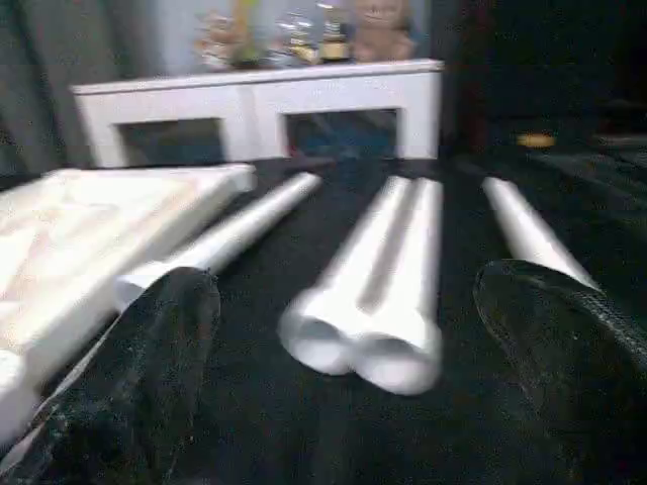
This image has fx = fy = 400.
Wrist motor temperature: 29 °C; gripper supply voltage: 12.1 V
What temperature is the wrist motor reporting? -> 29 °C
How far is the white cabinet @ (262, 110) from where the picture was taken, in inches? Number only. -> 34.4
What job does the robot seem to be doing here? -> It seems to be getting ready to assemble something from white tubes and a flat white piece, perhaps a small table.
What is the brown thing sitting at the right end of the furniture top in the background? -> A teddy bear
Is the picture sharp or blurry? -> It is rather blurry and grainy, and the white parts look smeared.
